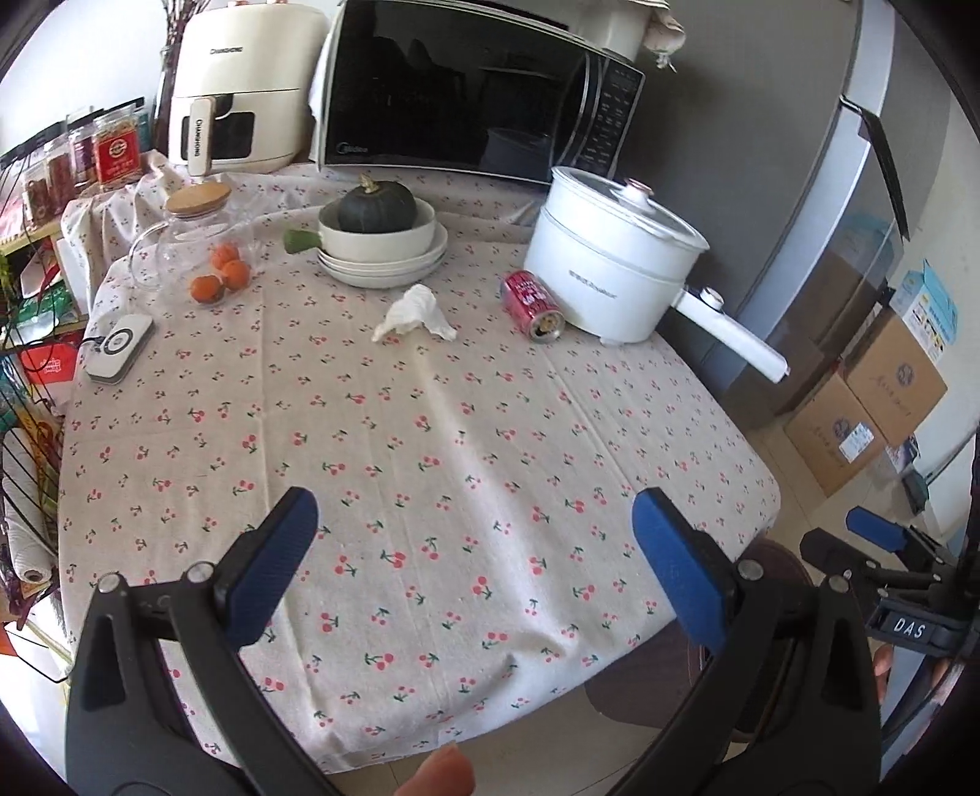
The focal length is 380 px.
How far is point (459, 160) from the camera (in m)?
0.467
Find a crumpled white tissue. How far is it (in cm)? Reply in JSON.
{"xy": [414, 314], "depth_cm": 35.4}
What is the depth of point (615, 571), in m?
0.249
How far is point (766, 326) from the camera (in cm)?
45.7
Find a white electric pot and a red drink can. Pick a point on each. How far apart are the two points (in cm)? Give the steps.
White electric pot: pixel (607, 270), depth ≈ 40.2 cm
Red drink can: pixel (533, 304), depth ≈ 41.3 cm
Difference across the image ≈ 9.6 cm
Depth difference = 41.3 - 40.2 = 1.1 cm
Straight-line distance = sqrt(difference across the image^2 + depth difference^2) = sqrt(9.6^2 + 1.1^2) = 9.7 cm
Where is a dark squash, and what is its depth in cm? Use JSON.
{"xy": [376, 209], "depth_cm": 39.4}
